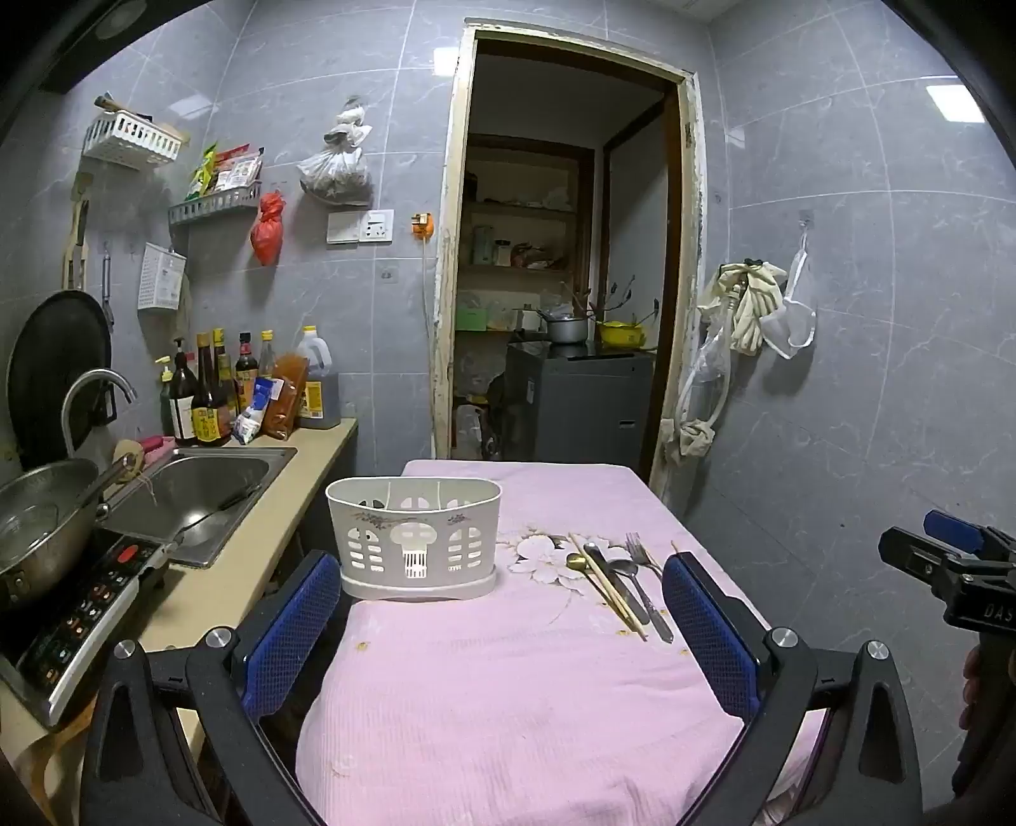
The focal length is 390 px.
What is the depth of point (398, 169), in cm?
77.8
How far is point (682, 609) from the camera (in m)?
0.092
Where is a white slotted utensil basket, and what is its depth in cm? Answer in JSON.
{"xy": [414, 537], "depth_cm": 37.8}
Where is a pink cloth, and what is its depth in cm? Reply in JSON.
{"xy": [506, 706], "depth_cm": 28.3}
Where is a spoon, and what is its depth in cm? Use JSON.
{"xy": [622, 566], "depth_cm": 48.1}
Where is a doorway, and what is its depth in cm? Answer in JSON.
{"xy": [566, 262], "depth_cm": 213.9}
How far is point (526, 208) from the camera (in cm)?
196.2
